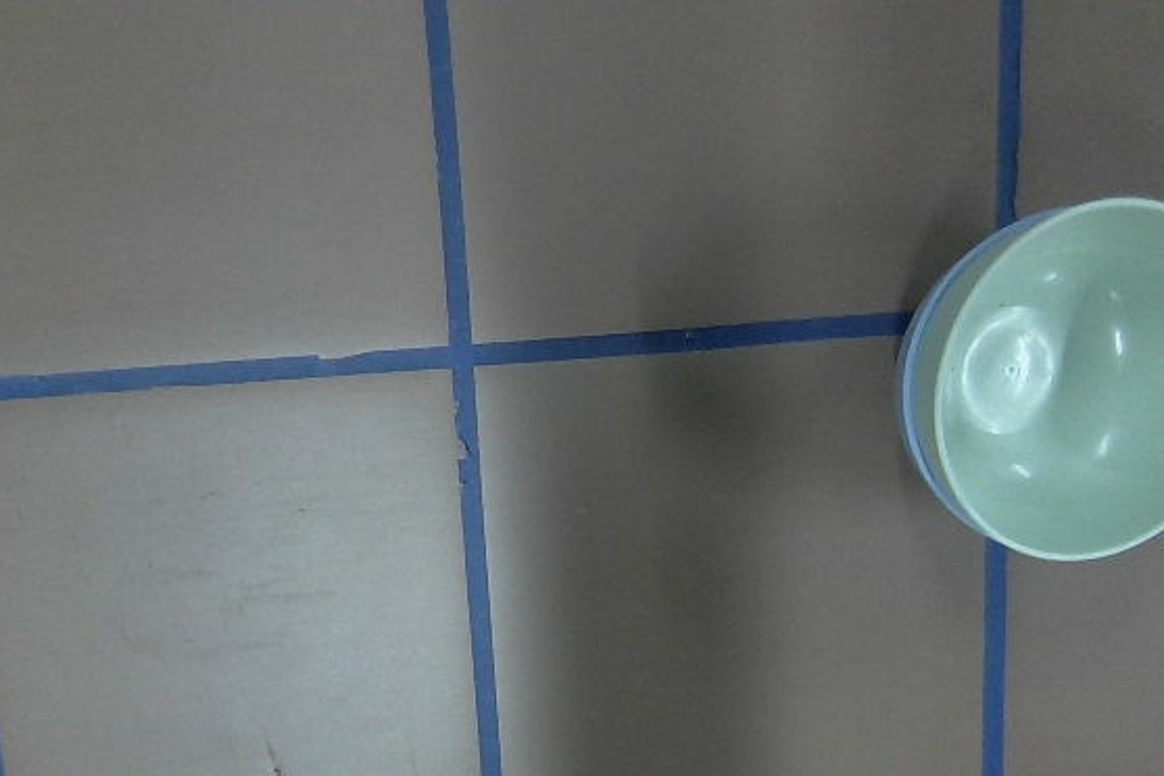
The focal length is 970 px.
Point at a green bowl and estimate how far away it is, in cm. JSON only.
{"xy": [1069, 374], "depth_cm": 42.6}
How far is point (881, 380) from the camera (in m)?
0.436
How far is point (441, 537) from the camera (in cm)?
44.8
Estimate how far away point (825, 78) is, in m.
0.412
